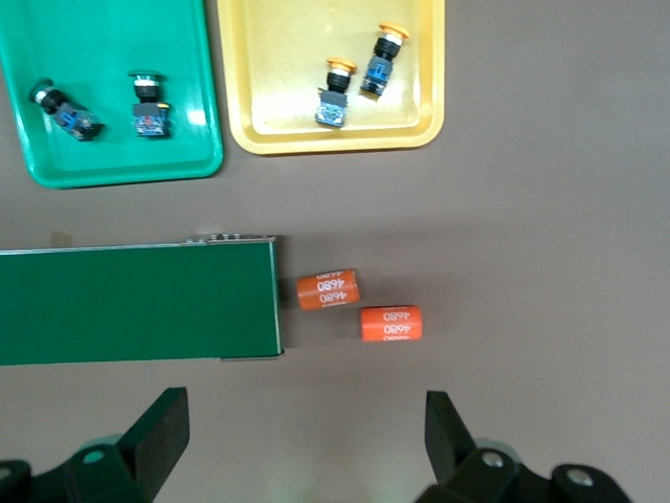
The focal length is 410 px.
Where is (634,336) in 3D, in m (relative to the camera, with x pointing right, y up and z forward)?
(0.437, -0.123, 0.589)

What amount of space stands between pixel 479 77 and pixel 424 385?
1.433ft

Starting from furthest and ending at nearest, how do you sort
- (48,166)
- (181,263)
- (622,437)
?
1. (622,437)
2. (48,166)
3. (181,263)

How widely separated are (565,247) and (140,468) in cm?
58.7

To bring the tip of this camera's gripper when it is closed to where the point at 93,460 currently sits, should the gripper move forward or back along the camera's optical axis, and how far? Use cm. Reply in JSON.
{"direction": "back", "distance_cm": 6.1}

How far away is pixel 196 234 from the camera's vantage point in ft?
1.829

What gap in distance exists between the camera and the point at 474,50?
1.662ft

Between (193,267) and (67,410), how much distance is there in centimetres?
35.0

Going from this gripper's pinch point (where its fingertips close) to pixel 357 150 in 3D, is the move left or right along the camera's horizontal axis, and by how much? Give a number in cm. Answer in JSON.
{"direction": "right", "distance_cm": 3.7}

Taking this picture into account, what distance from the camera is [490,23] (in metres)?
0.499

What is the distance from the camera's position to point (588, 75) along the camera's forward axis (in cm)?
51.2

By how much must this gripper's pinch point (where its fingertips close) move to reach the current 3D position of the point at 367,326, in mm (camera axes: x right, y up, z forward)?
(52, -39, 385)

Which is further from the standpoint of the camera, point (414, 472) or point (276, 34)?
point (414, 472)

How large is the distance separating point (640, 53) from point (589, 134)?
109 millimetres

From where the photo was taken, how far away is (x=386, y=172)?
0.540 m

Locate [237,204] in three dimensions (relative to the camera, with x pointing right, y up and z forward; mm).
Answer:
(-136, 66, 550)

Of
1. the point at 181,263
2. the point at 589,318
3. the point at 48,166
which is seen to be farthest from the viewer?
the point at 589,318

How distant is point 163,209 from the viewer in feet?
1.806

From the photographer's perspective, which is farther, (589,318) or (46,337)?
(589,318)

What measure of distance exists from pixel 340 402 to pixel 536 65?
53.8 cm

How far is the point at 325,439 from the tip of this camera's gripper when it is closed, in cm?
52.0

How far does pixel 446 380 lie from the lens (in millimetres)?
607

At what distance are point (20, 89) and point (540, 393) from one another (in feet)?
2.700

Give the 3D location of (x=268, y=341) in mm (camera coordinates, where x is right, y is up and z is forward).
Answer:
(-89, -113, 522)

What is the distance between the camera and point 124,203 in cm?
54.9

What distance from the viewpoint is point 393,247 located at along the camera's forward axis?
56.3 cm

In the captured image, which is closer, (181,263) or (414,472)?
(181,263)
